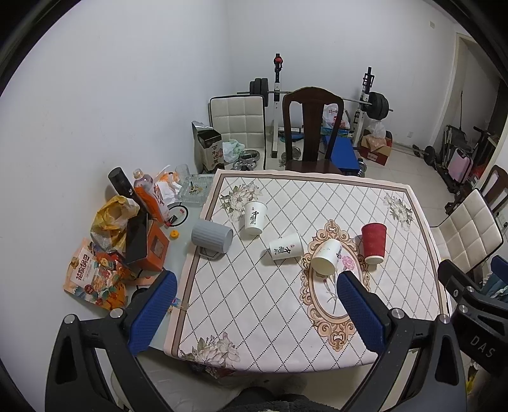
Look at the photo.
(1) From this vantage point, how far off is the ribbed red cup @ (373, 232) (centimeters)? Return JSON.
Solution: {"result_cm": 49.9}
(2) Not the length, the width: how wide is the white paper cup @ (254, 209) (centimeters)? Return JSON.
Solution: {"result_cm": 5.9}
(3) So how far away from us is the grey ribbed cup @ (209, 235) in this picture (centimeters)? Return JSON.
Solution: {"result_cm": 52.3}
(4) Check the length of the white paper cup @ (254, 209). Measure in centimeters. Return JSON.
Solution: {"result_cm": 10.2}
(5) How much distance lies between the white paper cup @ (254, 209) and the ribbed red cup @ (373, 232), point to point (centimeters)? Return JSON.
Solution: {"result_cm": 36.5}
